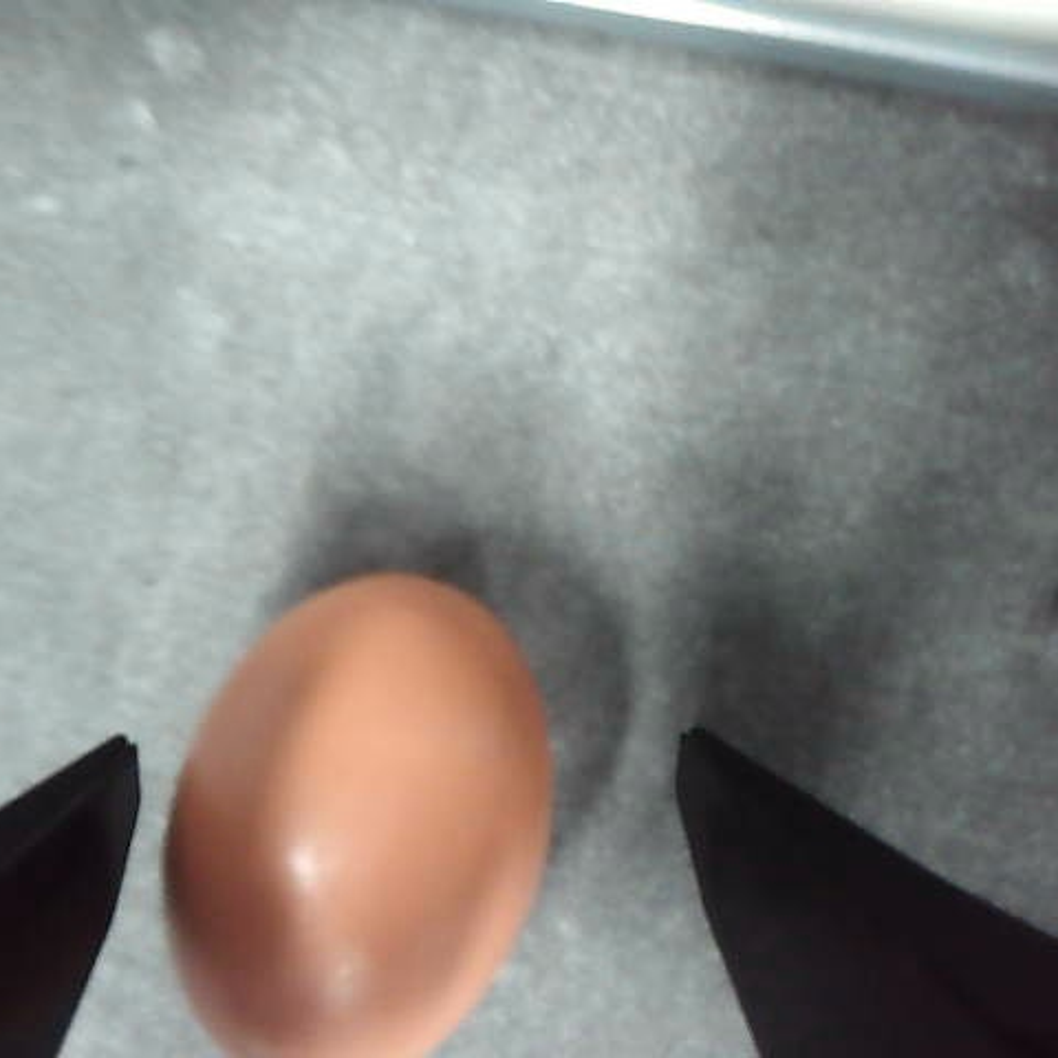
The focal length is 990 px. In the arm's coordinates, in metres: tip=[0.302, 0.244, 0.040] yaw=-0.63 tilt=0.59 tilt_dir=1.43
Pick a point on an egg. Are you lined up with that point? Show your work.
Egg: pixel (355, 843)
Where the gripper would land: (413, 764)
Error right in the picture ≈ 0.001 m
Error up in the picture ≈ -0.006 m
Picture right, in the arm's axes = (cos(yaw), sin(yaw)) = (cos(-0.63), sin(-0.63)) = (0.808, -0.589)
Picture up, in the arm's axes = (-sin(yaw), cos(yaw)) = (0.589, 0.808)
Move = error right × picture right + error up × picture up = 0.001 × (0.808, -0.589) + (-0.006) × (0.589, 0.808) = (-0.003, -0.005) m
Target = tip + move = (0.302, 0.244) + (-0.003, -0.005) = (0.299, 0.239) m
Length of the move = √((-0.003)² + (-0.005)²) = 0.006 m
Lined up (within 0.02 m)? 0.006 < 0.02, so yes
